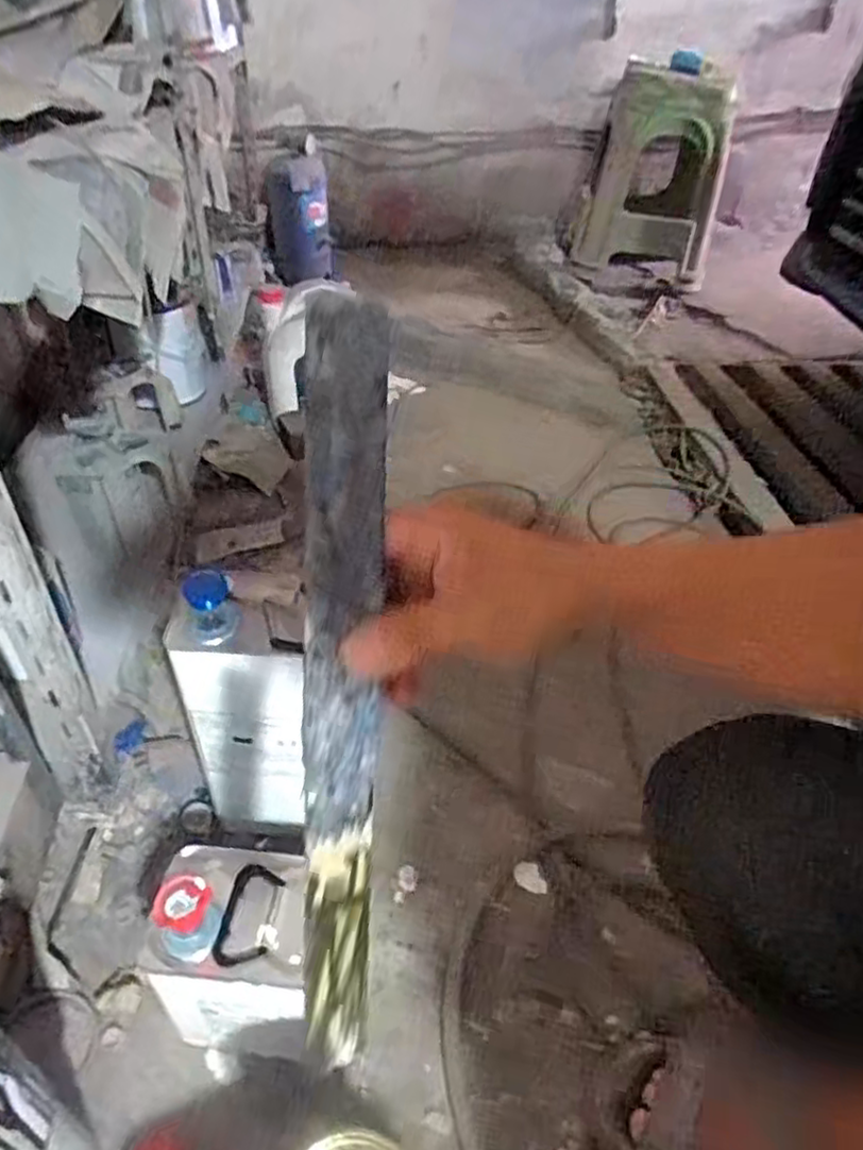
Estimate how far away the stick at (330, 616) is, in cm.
30.0
